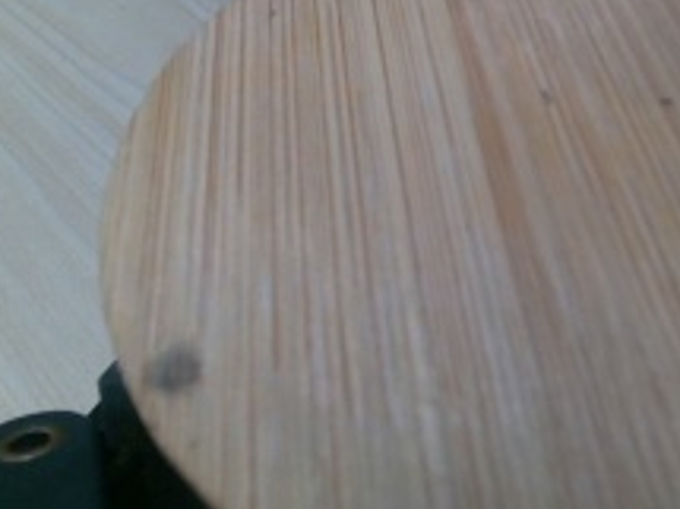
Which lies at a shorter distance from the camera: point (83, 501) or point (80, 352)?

point (83, 501)

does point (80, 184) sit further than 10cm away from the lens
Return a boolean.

true

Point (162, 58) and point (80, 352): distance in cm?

10.5cm

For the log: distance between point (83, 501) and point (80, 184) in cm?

15.9cm

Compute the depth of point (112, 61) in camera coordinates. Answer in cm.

23.9cm

